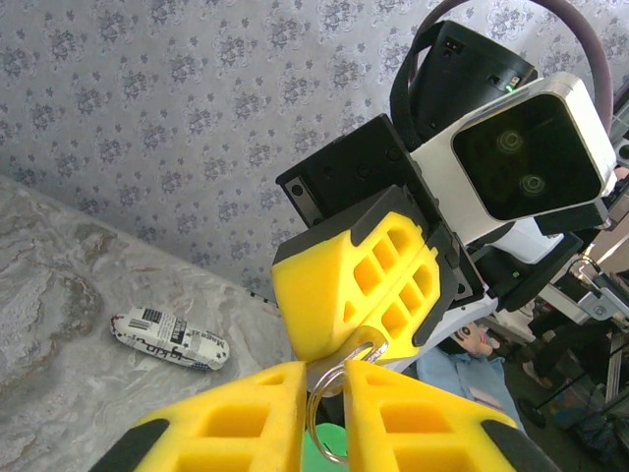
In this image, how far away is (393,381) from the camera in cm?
7.7

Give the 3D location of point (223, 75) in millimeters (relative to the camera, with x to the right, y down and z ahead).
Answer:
(-157, -264, 629)

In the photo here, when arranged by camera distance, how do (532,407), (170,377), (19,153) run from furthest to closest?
1. (532,407)
2. (19,153)
3. (170,377)

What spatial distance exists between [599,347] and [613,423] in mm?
616

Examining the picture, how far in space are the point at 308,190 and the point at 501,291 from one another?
1.233 ft

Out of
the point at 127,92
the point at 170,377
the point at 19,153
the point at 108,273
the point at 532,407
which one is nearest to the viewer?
the point at 170,377

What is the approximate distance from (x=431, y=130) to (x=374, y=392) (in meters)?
0.177

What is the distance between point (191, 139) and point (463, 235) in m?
0.604

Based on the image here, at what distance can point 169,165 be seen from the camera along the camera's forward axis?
0.698m

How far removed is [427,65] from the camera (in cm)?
21.2

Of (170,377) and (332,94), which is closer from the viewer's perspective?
(170,377)

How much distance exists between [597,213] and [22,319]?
0.573 metres

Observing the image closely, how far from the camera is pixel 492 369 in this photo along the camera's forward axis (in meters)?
1.007

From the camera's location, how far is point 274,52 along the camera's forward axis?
616 millimetres

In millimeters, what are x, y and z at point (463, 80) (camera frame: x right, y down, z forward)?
(76, -82, 202)

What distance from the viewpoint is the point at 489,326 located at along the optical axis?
1301 mm

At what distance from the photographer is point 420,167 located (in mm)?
169

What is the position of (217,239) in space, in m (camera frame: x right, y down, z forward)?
(-0.203, 0.006, 0.770)

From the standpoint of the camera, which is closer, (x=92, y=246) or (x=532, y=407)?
(x=92, y=246)

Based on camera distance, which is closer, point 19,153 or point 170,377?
point 170,377

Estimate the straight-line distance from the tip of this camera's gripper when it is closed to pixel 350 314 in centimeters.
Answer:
2.9

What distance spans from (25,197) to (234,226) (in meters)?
0.343

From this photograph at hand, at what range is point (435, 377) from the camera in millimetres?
832

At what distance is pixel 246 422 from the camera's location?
0.071 metres

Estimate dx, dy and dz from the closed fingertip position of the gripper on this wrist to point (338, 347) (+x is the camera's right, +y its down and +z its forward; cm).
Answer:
(0.4, -0.3, 2.0)

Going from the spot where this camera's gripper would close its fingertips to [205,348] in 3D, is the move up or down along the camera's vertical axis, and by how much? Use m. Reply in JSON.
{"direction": "down", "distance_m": 0.119}

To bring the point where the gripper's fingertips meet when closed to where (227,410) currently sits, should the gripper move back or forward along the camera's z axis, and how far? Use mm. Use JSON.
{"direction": "back", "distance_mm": 23}
